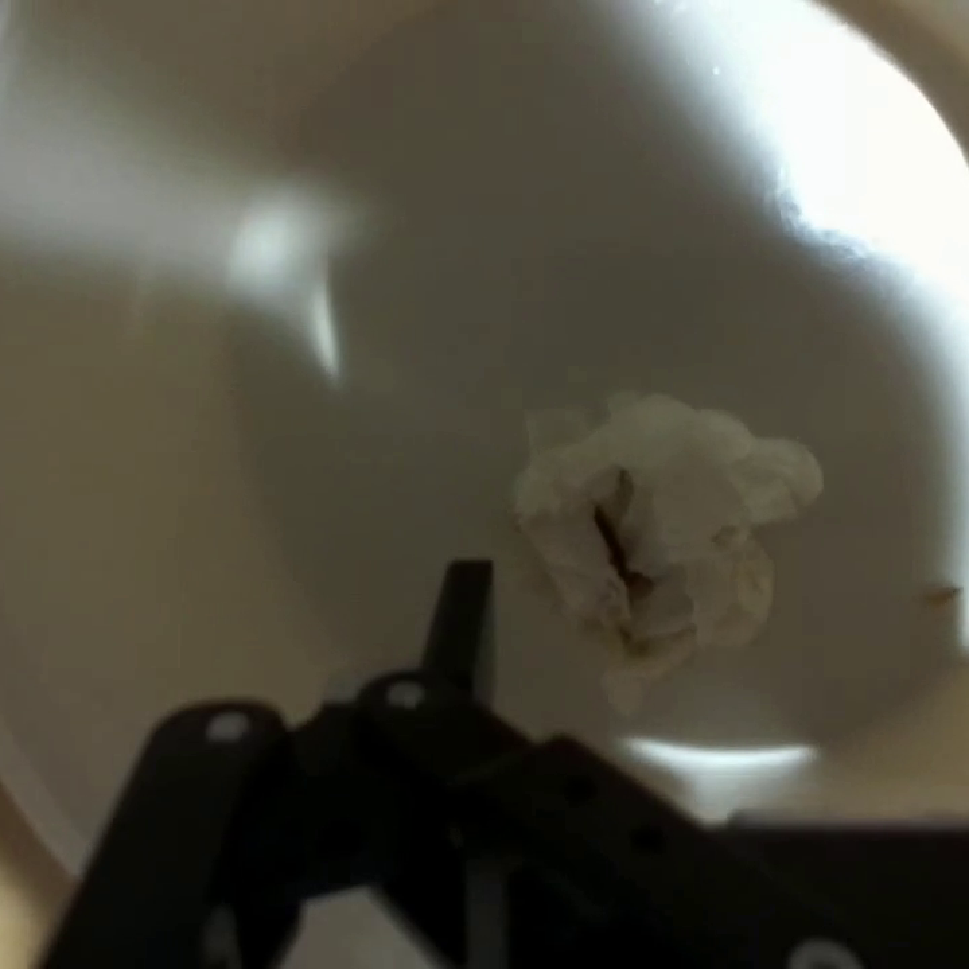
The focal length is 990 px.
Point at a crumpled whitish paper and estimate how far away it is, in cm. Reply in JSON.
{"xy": [681, 499], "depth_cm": 17.3}
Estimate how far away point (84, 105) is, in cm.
13.6
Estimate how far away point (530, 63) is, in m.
0.194
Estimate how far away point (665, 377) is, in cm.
20.8
